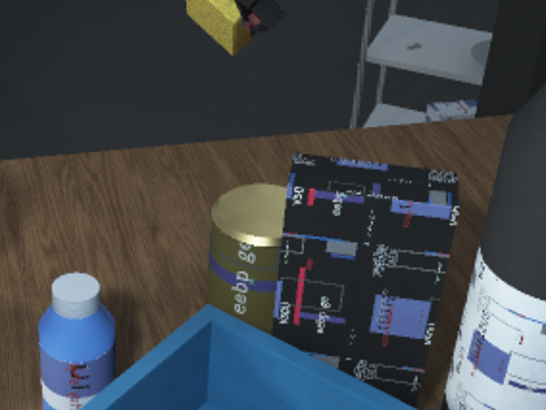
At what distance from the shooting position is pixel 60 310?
64.5cm

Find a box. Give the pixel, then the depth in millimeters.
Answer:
(364, 266), 641 millimeters

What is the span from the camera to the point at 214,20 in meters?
0.944

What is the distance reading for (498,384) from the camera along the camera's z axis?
0.632 m

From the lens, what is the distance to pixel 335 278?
0.649 m

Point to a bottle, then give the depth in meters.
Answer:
(75, 347), 0.648 meters
